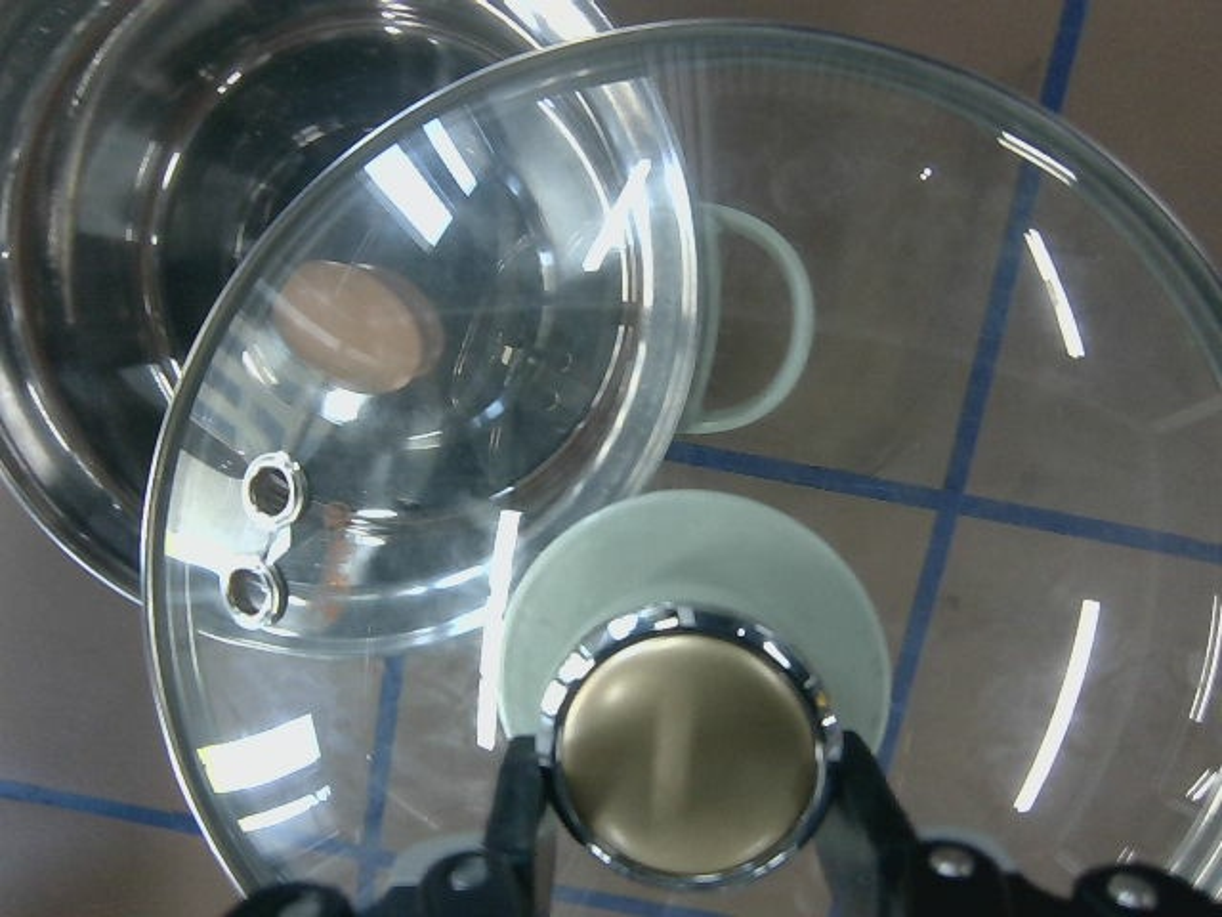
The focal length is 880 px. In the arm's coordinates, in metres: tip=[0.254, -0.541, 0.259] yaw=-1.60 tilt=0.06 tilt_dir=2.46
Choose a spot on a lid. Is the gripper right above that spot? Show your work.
Lid: pixel (982, 440)
Where the gripper would land: (682, 784)
Offset right in the image ≈ 0.147 m
Offset up in the image ≈ 0.030 m
Image right, in the arm's axes = (cos(yaw), sin(yaw)) = (cos(-1.60), sin(-1.60)) = (-0.029, -1.000)
Image up, in the arm's axes = (-sin(yaw), cos(yaw)) = (1.000, -0.029)
Move = offset right × image right + offset up × image up = 0.147 × (-0.029, -1.000) + 0.030 × (1.000, -0.029) = (0.026, -0.148) m
Goal = tip + move = (0.254, -0.541) + (0.026, -0.148) = (0.280, -0.689) m
Distance to move = √(0.026² + (-0.148)²) = 0.150 m
Lined up (within 0.02 m)? 0.150 ≥ 0.02, so no
